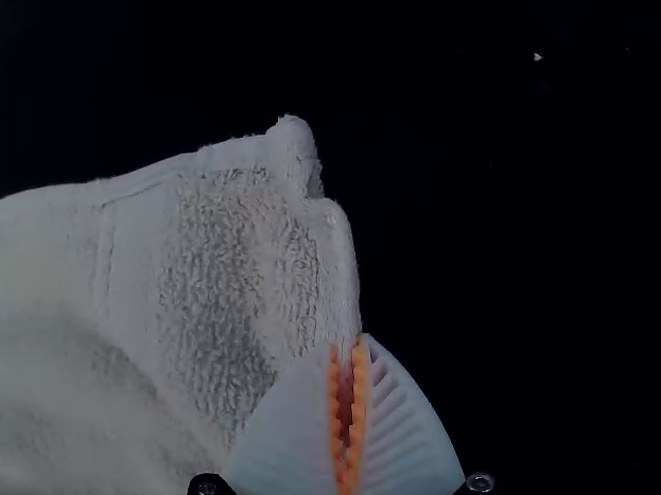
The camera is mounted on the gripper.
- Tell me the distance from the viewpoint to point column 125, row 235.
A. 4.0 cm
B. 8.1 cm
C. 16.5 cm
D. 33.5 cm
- C
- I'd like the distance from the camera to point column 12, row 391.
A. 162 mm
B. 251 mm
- A
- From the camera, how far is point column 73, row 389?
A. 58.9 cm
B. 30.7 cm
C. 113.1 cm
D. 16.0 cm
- D
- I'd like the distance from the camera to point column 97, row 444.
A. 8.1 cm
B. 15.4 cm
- B
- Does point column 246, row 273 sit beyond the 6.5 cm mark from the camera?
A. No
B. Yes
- B
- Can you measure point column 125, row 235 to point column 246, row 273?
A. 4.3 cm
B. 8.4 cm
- A
